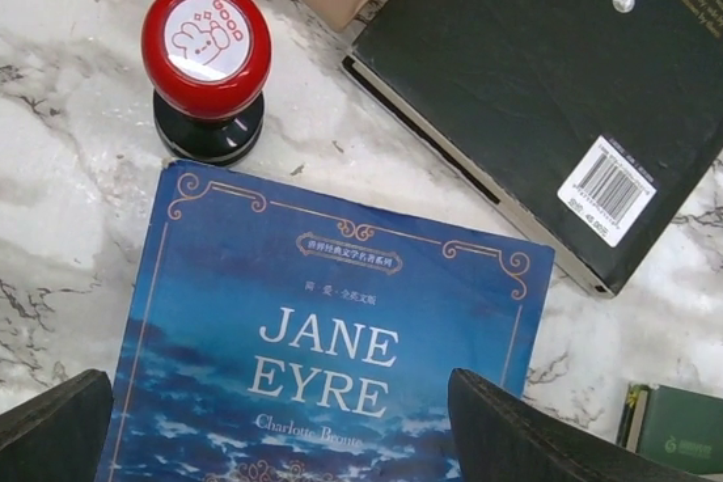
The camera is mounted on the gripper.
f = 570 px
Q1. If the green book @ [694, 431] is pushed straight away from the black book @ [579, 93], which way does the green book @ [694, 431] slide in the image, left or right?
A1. Right.

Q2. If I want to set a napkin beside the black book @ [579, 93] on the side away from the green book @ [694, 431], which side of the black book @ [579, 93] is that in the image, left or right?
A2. Left.

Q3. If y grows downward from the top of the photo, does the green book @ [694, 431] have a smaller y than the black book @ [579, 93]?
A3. No.

